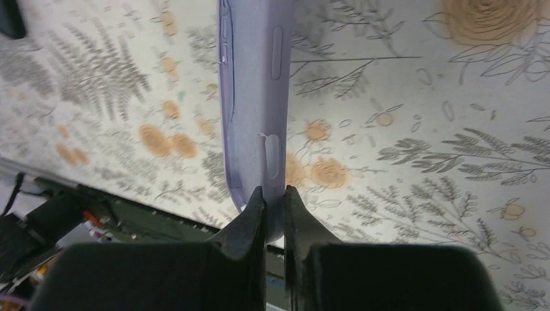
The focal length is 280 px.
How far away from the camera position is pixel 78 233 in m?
0.587

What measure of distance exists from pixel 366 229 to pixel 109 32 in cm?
27.4

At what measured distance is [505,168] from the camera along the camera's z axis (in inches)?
6.41

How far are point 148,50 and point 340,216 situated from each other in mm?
211

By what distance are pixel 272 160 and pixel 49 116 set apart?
0.389 metres

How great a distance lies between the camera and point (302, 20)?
0.164 meters

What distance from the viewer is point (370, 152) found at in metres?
0.194

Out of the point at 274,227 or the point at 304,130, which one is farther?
the point at 304,130

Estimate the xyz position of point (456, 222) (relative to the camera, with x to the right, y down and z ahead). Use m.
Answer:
(0.126, 0.045, 0.197)

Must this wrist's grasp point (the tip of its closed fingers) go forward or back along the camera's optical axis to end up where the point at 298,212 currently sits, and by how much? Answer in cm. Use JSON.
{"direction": "back", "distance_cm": 4.7}

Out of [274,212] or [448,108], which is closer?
[274,212]

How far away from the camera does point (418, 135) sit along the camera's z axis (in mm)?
174

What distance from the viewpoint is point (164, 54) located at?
222 millimetres

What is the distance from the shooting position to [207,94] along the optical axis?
0.227 m

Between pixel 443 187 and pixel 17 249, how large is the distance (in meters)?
0.530

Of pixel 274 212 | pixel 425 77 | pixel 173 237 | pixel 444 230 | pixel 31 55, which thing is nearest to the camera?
pixel 274 212

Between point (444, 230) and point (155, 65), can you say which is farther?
point (155, 65)

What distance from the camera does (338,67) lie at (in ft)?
0.559

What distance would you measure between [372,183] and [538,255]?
115 millimetres

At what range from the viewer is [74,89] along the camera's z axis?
11.94 inches

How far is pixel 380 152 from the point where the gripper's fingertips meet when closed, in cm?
8.5

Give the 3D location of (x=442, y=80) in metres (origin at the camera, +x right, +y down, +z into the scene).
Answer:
(0.090, -0.043, 0.151)

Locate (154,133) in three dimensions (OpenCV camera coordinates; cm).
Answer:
(-12.7, -2.6, 28.7)

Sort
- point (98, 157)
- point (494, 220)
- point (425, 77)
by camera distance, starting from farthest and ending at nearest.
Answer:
point (98, 157) > point (494, 220) > point (425, 77)

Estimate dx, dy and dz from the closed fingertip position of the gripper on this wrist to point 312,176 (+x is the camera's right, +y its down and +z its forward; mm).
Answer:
(29, -4, 79)

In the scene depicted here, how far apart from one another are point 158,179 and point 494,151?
12.61 inches

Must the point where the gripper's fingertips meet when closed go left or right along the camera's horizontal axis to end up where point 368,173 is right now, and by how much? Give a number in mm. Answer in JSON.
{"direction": "right", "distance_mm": 67}
